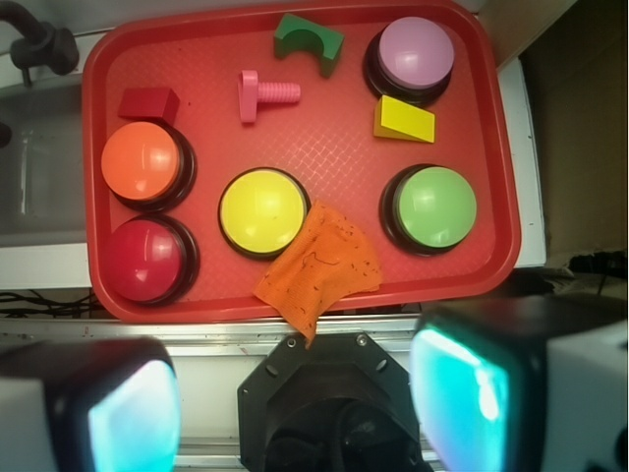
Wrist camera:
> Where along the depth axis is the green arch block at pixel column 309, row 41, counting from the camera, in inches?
The camera is 11.8 in from the green arch block at pixel column 309, row 41.
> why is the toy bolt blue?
the toy bolt is actually pink, not blue.
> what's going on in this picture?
a robot's camera is looking down at a red tray holding colorful round buttons, a few toy blocks, a pink toy bolt and an orange cloth.
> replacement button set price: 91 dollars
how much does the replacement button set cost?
91 dollars
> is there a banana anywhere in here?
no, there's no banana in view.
